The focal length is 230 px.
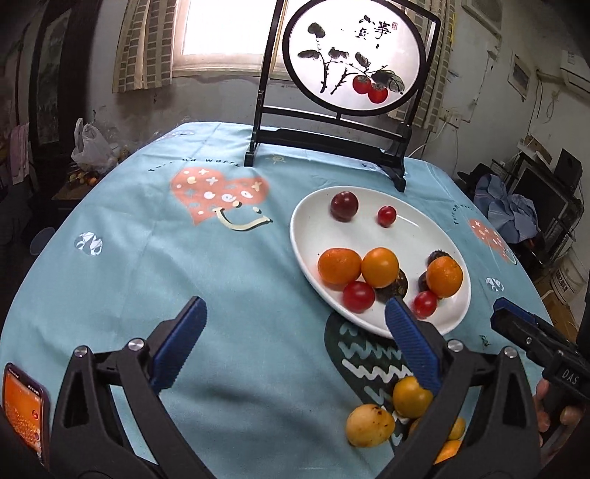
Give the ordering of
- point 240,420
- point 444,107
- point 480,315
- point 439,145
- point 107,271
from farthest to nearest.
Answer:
point 439,145 > point 444,107 > point 480,315 > point 107,271 > point 240,420

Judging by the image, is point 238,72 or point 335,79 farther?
point 238,72

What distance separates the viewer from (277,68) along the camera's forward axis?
84.6 cm

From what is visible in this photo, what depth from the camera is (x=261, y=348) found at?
173 millimetres

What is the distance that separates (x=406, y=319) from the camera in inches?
3.51

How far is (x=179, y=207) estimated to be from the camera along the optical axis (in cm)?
27.8

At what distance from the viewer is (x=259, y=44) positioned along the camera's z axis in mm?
799

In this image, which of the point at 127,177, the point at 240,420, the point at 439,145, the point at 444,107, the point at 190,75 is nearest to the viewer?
the point at 240,420

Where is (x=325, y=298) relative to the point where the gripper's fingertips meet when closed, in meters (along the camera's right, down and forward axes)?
(0.027, 0.021, 0.058)

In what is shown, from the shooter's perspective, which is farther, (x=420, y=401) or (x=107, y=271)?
(x=107, y=271)

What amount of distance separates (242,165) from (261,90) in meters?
0.166

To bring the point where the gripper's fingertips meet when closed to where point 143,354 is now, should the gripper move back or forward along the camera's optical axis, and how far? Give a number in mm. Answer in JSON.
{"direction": "back", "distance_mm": 71}

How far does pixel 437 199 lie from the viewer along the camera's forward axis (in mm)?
469

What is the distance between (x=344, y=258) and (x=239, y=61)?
1100 mm

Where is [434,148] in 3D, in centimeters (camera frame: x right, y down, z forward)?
(79.6, -48.9, 105.6)

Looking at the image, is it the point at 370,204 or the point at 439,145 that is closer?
the point at 370,204

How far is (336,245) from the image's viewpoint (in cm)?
28.4

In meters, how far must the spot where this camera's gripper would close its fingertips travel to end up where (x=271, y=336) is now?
0.080

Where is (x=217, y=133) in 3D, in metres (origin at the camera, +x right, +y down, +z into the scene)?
(-0.206, -0.267, 0.536)

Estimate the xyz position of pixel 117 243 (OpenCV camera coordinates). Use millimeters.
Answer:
(-213, 12, 209)

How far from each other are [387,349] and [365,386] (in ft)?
0.158

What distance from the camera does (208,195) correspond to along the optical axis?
1.025 feet

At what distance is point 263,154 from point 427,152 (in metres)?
1.052

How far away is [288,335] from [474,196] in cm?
123.7

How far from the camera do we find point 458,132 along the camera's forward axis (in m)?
0.997

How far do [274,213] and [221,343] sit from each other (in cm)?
19.3

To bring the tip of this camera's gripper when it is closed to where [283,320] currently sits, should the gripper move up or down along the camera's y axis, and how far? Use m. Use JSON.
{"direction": "down", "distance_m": 0.045}
